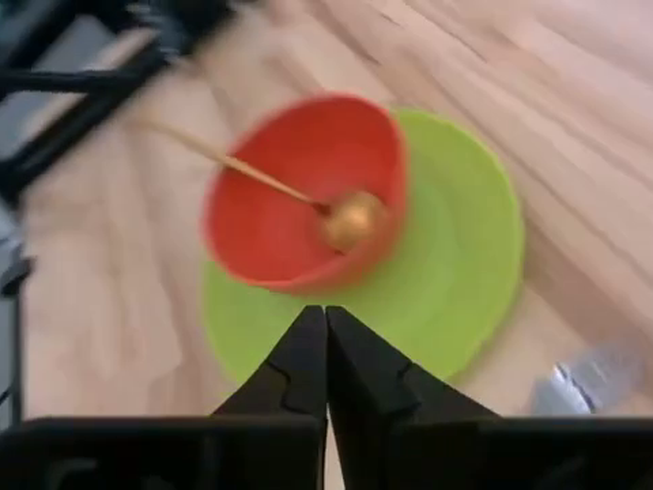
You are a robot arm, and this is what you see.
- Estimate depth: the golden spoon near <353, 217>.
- 31.8 centimetres.
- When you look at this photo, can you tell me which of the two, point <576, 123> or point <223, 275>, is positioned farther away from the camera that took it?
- Point <223, 275>.
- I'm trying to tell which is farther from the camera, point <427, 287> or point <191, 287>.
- Point <191, 287>.
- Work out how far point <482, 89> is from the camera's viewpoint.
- 37.0 centimetres.
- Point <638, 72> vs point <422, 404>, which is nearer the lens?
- Point <422, 404>.
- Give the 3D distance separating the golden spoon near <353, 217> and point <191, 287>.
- 17.5 centimetres.
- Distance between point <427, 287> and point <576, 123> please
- 15.9 centimetres.
